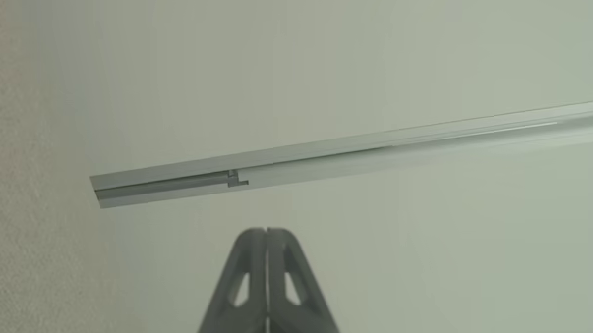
Q: Can you tell how far point (87, 228) is from the camera (mm)? Tell me briefly.
A: I'd estimate 364 mm.
Q: Can you tell how far point (414, 332) is from the camera (mm)? Tell me briefly.
A: I'd estimate 963 mm.
Q: Can you tell how far point (492, 197) is from the camera (mm)? Tell me briefly.
A: I'd estimate 834 mm.
